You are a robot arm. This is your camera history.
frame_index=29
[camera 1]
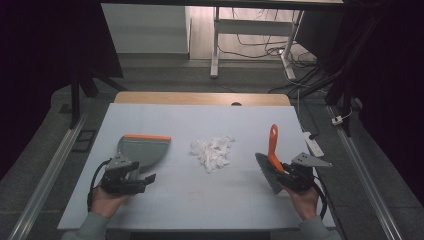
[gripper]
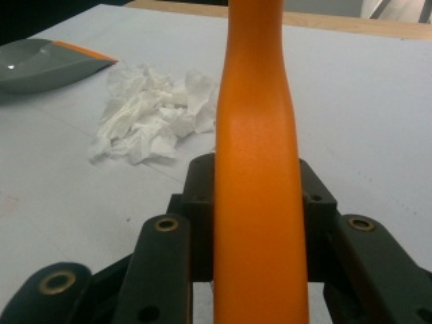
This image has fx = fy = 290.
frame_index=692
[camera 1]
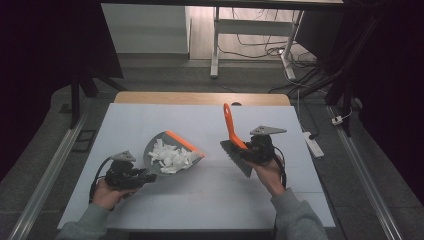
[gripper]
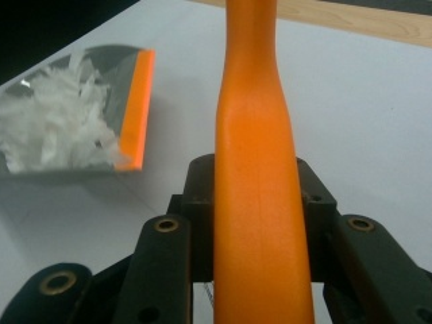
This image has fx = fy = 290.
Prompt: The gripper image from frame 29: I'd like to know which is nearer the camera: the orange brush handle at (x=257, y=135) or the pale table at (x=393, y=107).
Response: the orange brush handle

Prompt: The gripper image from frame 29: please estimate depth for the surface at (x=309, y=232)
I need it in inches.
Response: about 3.0 in

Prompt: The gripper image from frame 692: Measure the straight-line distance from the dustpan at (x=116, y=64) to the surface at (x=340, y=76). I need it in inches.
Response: about 9.0 in

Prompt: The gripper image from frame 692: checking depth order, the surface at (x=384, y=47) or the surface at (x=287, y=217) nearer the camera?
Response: the surface at (x=287, y=217)

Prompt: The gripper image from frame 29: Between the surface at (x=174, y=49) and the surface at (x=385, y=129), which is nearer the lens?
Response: the surface at (x=385, y=129)

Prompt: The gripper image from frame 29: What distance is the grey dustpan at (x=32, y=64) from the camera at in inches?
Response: about 17.7 in

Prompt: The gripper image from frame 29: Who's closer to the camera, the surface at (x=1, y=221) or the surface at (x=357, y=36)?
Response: the surface at (x=1, y=221)

